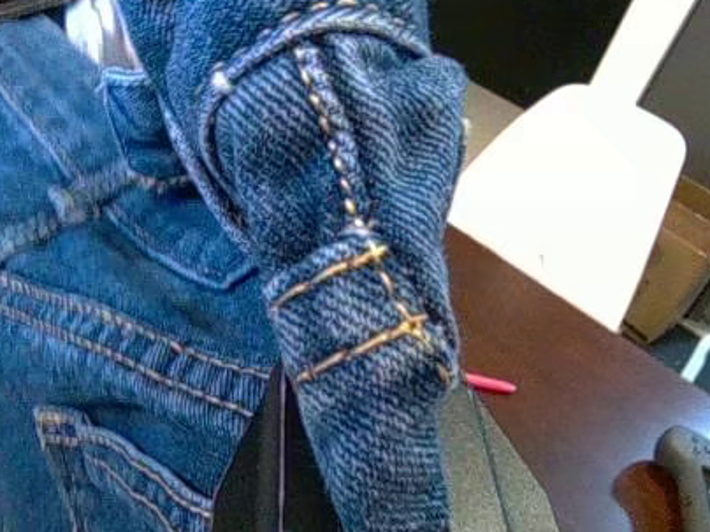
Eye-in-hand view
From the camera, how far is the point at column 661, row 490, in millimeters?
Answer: 568
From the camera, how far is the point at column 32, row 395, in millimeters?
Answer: 152
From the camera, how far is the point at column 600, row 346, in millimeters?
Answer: 701
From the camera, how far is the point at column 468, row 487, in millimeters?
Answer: 73
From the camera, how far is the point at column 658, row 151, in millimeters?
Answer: 1132
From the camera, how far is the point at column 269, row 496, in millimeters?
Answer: 70
